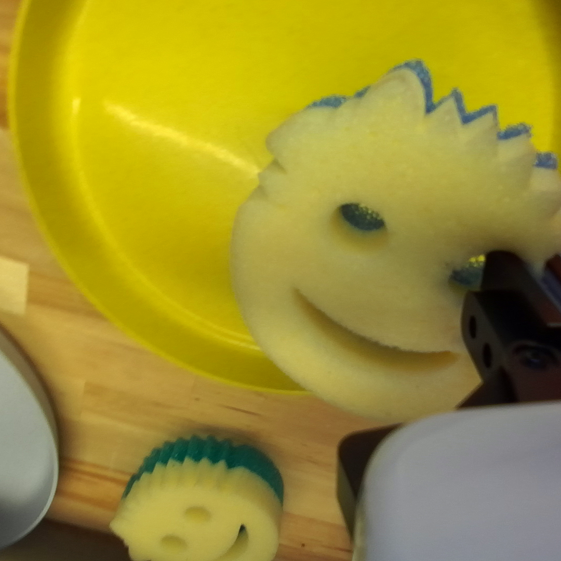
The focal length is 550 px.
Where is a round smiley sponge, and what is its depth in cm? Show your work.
Pixel: (200, 507)
Endpoints: (122, 498), (282, 498)
Apparent size = 282 - 122 = 160 px
Actual size ≈ 9.8 cm
Distance = focal length · actual size / apparent size = 550 · 9.8 / 160 = 33.7 cm
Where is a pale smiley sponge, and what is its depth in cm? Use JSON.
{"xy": [404, 187], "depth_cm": 13.9}
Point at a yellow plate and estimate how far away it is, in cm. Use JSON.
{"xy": [158, 84], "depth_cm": 24.5}
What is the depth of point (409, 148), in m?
0.13
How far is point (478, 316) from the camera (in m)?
0.14
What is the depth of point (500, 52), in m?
0.23
